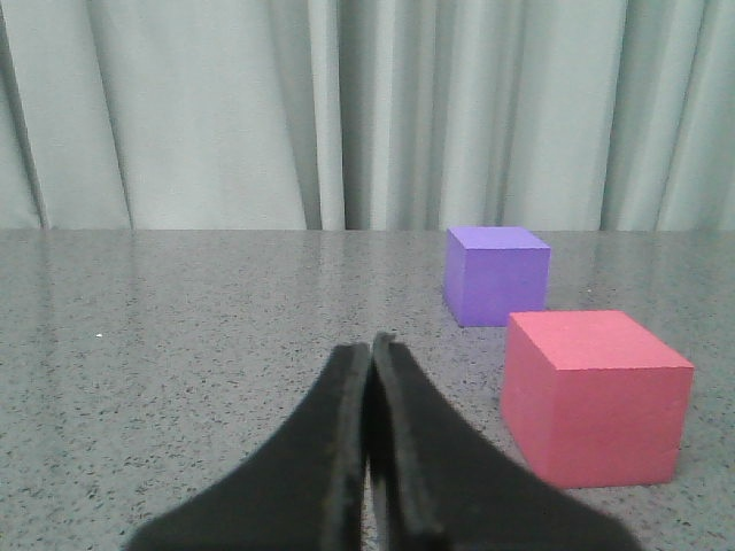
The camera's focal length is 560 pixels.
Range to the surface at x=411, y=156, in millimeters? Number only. 674
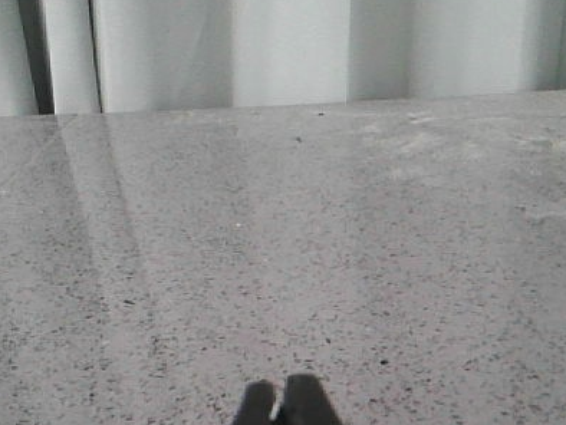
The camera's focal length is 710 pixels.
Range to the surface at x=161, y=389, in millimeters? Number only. 268
